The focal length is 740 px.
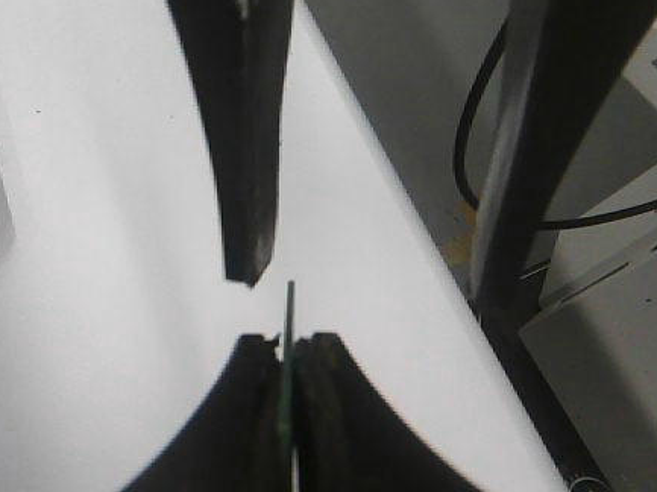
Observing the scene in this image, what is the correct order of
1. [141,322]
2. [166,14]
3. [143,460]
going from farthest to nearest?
[166,14], [141,322], [143,460]

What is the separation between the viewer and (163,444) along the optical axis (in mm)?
305

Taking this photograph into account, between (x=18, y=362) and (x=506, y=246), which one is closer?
(x=506, y=246)

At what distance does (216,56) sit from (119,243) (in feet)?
0.768

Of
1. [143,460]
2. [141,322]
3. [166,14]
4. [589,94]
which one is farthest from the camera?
[166,14]

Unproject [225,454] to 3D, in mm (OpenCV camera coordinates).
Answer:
(-11, 23, 82)

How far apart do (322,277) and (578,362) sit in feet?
1.833

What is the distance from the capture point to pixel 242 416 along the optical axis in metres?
0.093

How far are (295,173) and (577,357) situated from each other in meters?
0.559

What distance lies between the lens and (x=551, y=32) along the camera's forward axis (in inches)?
4.66

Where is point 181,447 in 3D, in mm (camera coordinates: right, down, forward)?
(-17, 23, 84)

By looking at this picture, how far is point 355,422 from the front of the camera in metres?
0.089

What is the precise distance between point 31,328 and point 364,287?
14.9cm

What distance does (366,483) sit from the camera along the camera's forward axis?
2.92 inches

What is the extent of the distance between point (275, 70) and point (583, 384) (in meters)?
0.753

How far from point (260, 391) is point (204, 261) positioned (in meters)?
0.237

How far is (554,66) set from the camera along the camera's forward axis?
0.121 meters

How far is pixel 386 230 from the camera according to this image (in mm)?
334

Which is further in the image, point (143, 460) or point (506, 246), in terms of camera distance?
point (143, 460)

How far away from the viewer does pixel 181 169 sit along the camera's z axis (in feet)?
1.156

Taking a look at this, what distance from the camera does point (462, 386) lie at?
1.011 feet

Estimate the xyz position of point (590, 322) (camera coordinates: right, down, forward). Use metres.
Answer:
(0.260, 0.075, 0.764)

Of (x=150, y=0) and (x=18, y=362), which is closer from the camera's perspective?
(x=18, y=362)
